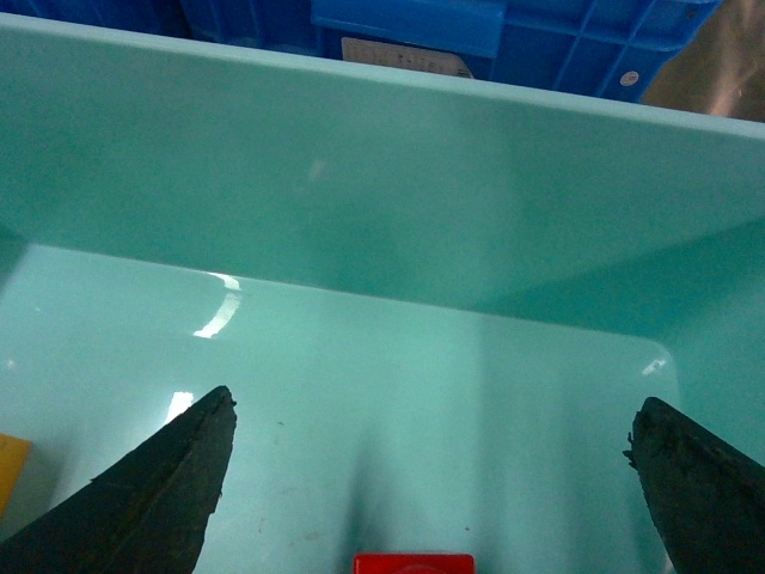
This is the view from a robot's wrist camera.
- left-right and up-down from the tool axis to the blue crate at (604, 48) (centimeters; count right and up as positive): [10.7, 5.9]
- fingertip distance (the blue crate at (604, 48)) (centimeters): 25.5
